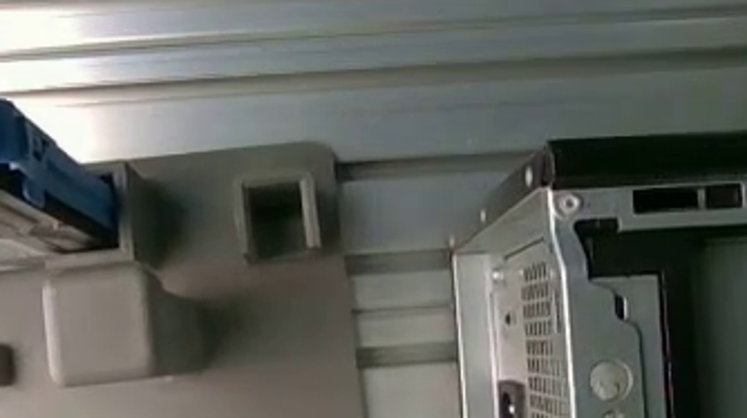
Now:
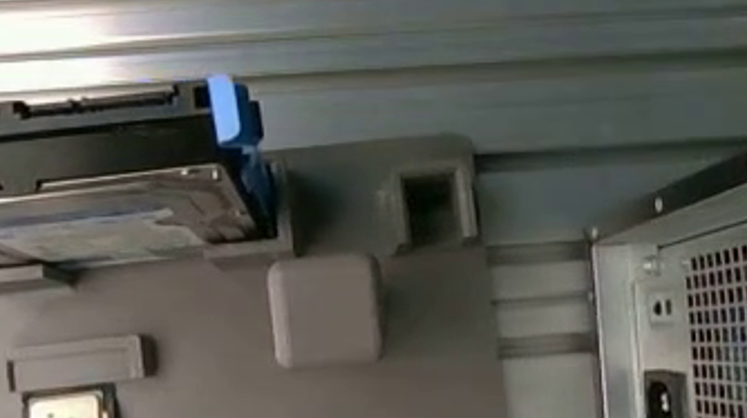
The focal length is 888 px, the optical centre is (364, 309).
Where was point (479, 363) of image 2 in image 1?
[336, 373]
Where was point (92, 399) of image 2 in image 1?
out of view
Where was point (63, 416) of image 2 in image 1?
out of view
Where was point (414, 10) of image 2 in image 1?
[278, 17]
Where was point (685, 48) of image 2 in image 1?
[552, 55]
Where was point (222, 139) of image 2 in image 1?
out of view
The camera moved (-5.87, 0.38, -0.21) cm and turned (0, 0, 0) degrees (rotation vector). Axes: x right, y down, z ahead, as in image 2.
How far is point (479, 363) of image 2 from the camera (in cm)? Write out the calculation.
Match in image 1: (336, 373)
Lens distortion: small
Without the rotation = (336, 373) rotated by (0, 0, 0) degrees = (336, 373)
Disparity in x = 336 - 479 = -143 px
Pixels from centre = 336 - 364 = -28 px
Depth = (focal length × move right - pixels from centre × move ahead) / disparity = (888 × (-5.87) - (-28) × (-0.21)) / (-143) = (-5212.56 - 5.88) / (-143) = -5218.44 / (-143) = 36.5 cm
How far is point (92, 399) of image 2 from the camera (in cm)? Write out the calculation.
Match in image 1: out of view, so can't triangulate
Depth ≈ 35.7 cm
